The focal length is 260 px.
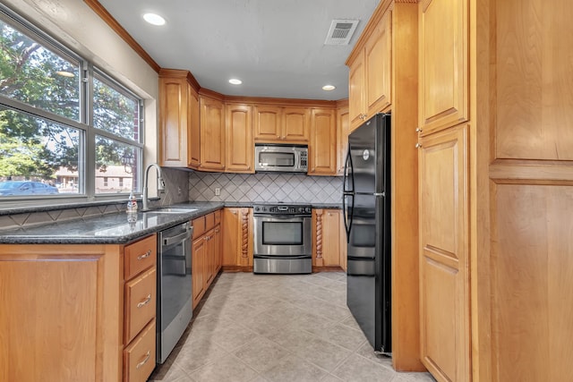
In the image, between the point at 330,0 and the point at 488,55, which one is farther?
the point at 330,0

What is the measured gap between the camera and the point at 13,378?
3.64ft

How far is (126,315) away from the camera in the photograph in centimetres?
121

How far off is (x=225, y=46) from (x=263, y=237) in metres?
2.25

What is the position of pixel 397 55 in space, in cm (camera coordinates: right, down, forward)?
(71, -87, 164)

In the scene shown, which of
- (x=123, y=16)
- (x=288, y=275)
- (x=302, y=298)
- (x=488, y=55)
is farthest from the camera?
(x=288, y=275)

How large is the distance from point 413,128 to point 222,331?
2.05 m

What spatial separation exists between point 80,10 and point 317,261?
3.36 m

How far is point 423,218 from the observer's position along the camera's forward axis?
1.54 meters

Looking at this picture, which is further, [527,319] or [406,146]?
[406,146]

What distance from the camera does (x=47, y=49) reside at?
1594mm

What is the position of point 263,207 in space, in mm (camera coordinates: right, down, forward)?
(-305, 227, 3410)

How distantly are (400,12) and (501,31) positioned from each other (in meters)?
0.72

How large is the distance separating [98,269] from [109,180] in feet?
4.40

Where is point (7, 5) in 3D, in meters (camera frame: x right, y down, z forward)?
(-1.44, -0.96, 1.32)

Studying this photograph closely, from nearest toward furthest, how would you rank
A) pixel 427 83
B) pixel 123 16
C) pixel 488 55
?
pixel 488 55 < pixel 427 83 < pixel 123 16

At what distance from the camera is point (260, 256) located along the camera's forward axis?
11.3 ft

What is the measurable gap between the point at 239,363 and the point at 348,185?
1579mm

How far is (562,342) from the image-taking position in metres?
1.13

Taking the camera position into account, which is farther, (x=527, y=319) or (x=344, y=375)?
(x=344, y=375)

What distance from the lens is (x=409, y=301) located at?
1623 mm

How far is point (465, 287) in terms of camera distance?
1168mm

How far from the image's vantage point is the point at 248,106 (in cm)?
370
